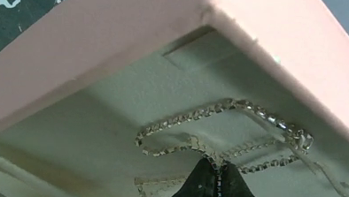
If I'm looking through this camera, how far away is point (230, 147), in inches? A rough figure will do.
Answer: 5in
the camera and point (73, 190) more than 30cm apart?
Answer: no
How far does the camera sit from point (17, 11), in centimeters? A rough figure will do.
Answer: 28cm
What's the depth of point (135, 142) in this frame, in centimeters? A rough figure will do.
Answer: 14cm
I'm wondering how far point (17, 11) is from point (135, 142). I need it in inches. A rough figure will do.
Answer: 7in
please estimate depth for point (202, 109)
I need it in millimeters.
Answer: 111mm
